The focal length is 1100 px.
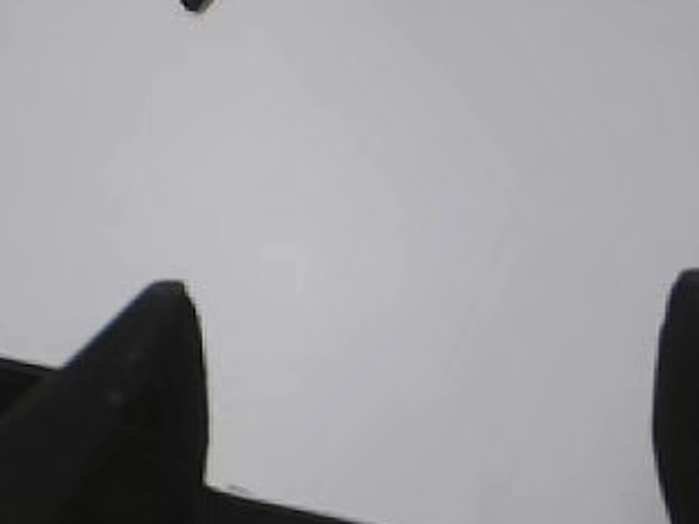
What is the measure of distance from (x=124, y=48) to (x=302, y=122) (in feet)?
0.234

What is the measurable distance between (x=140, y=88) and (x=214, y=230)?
0.061 meters

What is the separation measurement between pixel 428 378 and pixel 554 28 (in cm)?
12.9

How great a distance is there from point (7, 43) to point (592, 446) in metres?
0.241

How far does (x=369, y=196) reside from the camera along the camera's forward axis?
1.163 ft

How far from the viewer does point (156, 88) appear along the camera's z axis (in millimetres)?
380

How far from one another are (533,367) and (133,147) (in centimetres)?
15.1

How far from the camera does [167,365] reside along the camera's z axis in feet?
0.354

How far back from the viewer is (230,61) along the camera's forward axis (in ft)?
1.246

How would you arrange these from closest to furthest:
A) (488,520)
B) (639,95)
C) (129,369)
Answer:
(129,369) < (488,520) < (639,95)

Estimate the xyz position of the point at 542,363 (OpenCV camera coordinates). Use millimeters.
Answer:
(57, 30, 328)

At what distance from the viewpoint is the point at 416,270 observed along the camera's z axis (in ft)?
1.127

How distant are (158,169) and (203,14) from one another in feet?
0.201

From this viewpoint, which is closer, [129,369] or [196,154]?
[129,369]

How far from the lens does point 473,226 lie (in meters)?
0.346

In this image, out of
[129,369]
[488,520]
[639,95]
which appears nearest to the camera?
[129,369]

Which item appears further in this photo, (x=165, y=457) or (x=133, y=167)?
(x=133, y=167)

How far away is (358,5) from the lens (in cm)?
38.2

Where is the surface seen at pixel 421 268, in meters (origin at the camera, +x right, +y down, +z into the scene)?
(0.022, 0.002, 0.343)

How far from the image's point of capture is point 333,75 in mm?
373

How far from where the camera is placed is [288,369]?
33.8 centimetres

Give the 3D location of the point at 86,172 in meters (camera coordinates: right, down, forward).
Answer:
(-0.086, -0.030, 0.372)

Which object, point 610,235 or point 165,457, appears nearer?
point 165,457
